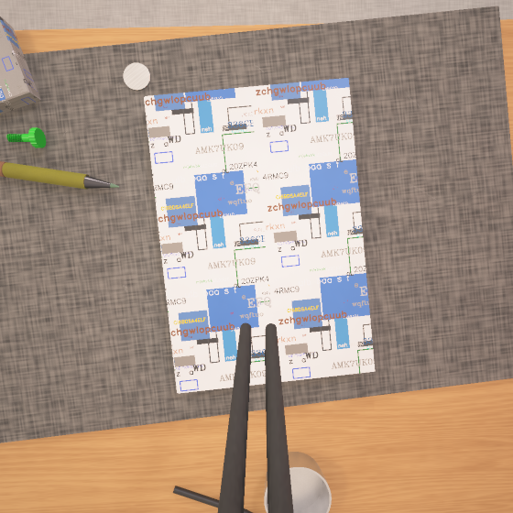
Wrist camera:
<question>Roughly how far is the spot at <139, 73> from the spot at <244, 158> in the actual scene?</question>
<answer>About 10.7 centimeters.</answer>
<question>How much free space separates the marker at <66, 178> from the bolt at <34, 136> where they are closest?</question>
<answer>About 1.4 centimeters.</answer>
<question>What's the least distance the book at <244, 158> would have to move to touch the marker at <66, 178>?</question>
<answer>About 2.9 centimeters.</answer>
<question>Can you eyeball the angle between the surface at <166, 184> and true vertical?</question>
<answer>About 90°.</answer>
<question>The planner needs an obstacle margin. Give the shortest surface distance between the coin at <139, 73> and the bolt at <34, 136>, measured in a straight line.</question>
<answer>About 7.2 centimeters.</answer>
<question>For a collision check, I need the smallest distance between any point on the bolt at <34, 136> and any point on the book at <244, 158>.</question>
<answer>About 8.2 centimeters.</answer>
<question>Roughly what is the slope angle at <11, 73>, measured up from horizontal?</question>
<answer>About 0°.</answer>
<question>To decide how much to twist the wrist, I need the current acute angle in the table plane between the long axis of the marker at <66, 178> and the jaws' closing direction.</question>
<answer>About 8°.</answer>
